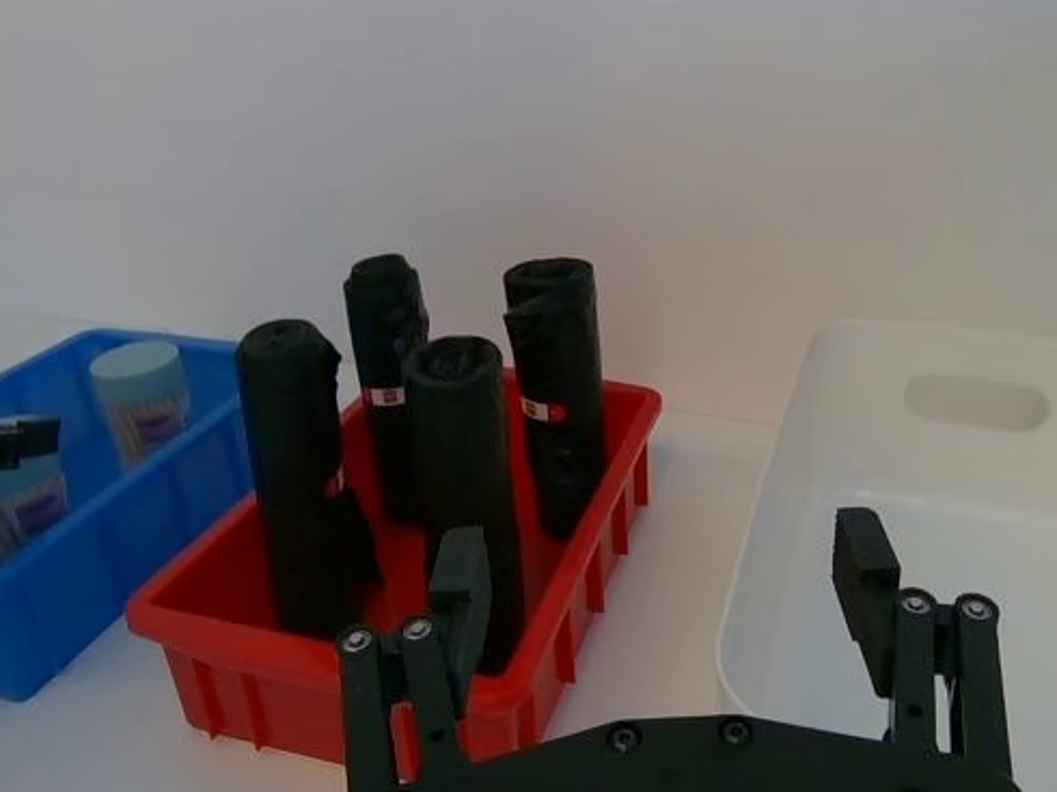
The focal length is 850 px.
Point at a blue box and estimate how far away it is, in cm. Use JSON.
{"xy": [29, 613], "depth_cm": 38.2}
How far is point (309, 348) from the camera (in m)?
0.367
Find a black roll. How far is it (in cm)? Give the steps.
Pixel: (322, 553)
Edges: (256, 487), (341, 473)
Apparent span = sqrt((341 - 256)^2 + (487 - 473)^2) = 86 px
Real span ≈ 3.7 cm
Depth = focal length * real span / apparent span = 850 * 3.7 / 86 = 36.6 cm
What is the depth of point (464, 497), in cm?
35.9
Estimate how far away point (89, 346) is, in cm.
58.4
